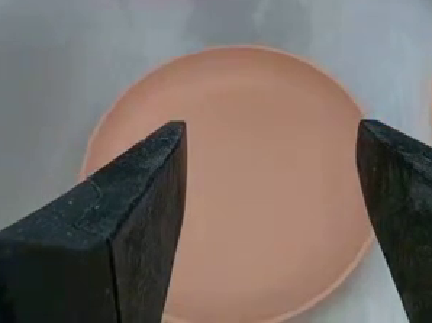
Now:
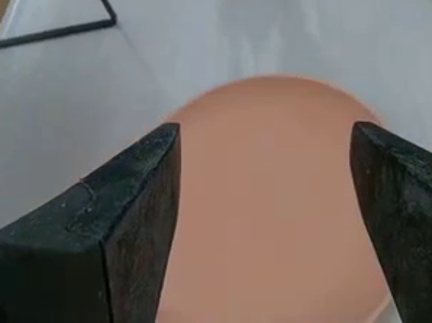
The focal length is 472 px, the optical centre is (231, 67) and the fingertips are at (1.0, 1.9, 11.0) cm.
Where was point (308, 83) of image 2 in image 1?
[293, 62]
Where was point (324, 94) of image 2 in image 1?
[309, 76]
